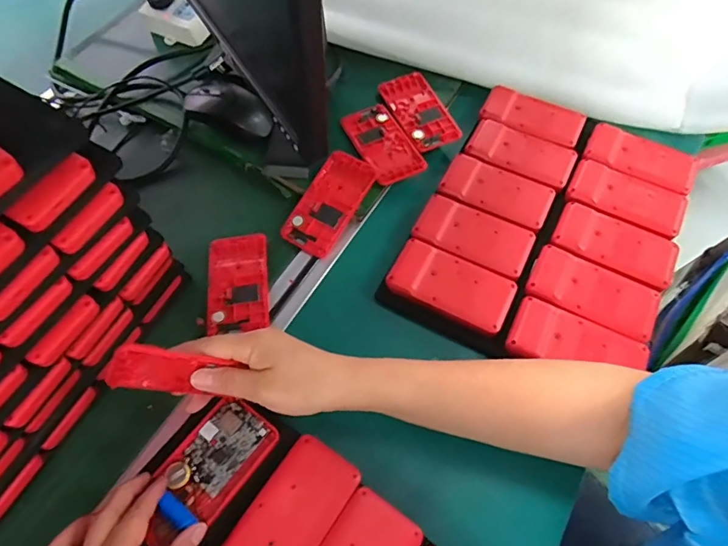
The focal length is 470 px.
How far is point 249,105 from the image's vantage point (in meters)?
0.548

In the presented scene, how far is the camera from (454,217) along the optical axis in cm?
50.5

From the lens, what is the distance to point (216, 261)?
0.516 m

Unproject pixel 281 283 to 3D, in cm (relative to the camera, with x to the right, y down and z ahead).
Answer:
(-8.7, 1.1, 50.3)

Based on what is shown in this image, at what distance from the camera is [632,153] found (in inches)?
21.61

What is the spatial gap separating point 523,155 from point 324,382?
360mm

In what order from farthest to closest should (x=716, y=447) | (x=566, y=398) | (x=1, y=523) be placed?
(x=1, y=523) → (x=566, y=398) → (x=716, y=447)

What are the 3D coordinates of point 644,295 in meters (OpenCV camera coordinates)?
(0.276, 0.022, 0.467)

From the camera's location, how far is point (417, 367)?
36.9 cm

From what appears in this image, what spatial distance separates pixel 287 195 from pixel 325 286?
0.394ft

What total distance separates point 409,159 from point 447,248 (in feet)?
0.410

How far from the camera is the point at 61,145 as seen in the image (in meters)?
0.333

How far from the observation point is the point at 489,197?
1.717ft

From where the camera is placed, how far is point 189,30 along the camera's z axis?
2.071 feet

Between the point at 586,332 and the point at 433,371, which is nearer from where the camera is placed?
the point at 433,371

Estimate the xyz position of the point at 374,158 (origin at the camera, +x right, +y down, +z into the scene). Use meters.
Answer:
(0.012, -0.132, 0.548)

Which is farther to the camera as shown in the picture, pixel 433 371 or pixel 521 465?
pixel 521 465

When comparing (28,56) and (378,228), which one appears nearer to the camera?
(378,228)

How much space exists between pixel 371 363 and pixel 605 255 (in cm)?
28.1

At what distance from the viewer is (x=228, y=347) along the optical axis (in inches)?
14.30

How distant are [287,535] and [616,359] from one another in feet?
1.064

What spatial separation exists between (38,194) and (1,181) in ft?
0.081

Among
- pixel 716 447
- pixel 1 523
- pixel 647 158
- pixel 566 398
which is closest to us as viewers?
pixel 716 447
